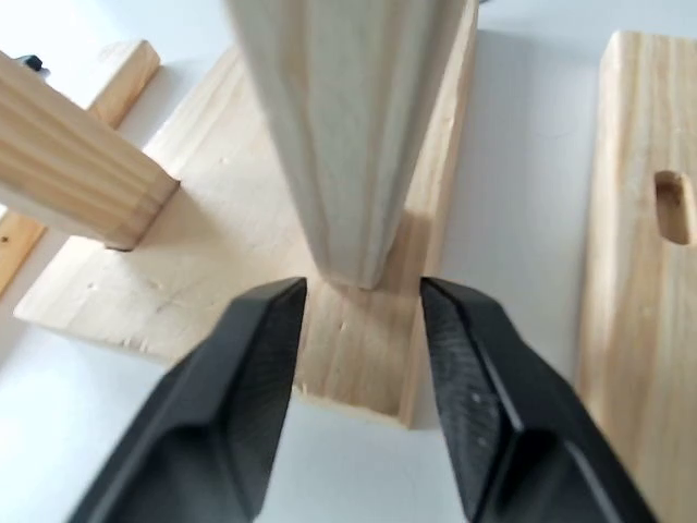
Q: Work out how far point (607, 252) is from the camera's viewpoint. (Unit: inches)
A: ~4.2 inches
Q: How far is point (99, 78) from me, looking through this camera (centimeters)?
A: ~21.4 centimeters
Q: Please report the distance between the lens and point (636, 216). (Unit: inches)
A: ~4.2 inches
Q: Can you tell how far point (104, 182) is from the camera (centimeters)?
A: ~11.7 centimeters
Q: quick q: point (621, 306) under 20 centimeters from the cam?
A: yes
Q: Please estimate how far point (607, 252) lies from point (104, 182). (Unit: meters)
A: ~0.172 meters
